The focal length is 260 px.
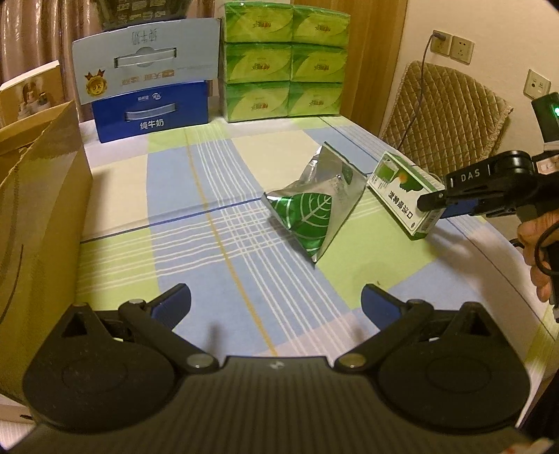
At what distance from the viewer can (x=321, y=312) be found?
20.5 cm

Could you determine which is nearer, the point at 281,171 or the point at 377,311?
the point at 377,311

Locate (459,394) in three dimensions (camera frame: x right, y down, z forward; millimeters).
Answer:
(42, 39, 39)

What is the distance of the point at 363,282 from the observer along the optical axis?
23.1cm

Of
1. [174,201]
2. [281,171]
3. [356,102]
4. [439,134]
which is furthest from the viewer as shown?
[356,102]

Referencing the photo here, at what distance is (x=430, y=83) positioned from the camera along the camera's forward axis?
2.185ft

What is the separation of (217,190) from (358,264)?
18.7 cm

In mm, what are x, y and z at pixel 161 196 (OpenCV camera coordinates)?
(-142, -34, 299)

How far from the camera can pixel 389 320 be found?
3.87 inches

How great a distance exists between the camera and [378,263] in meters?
0.250

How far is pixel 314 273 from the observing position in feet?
0.773

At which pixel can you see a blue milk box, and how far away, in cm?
(150, 111), 40.6 cm

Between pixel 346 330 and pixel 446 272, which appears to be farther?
pixel 446 272

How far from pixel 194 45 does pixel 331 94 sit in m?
0.304

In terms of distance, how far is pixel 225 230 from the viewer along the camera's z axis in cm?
26.7

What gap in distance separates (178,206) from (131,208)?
0.198 ft

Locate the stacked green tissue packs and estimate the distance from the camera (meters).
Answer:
[285, 60], 0.430 meters

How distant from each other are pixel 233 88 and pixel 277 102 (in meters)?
0.096

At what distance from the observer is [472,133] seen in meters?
0.594
